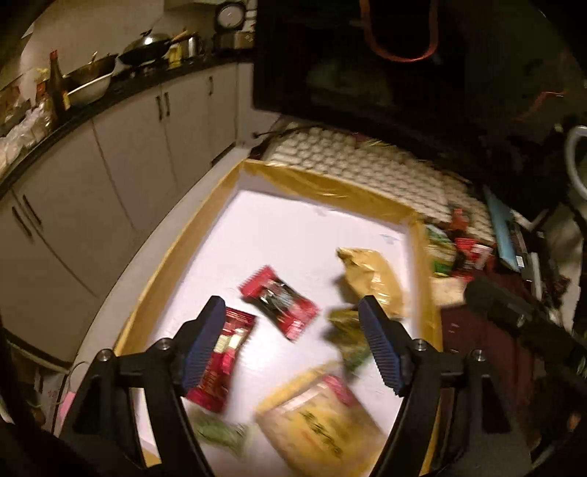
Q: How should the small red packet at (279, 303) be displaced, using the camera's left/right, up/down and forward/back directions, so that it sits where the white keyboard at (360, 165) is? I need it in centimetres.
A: right by 11.1 centimetres, up by 16.2 centimetres, forward by 12.9 centimetres
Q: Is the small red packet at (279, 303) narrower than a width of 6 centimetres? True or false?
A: true
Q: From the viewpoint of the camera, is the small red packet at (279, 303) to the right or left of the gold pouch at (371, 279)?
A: left
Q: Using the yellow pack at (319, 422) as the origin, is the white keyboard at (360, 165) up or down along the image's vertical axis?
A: up
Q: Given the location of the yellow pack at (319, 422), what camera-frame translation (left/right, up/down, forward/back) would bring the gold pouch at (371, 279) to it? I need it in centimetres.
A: left by 5.0 centimetres, down by 9.0 centimetres, back by 7.0 centimetres
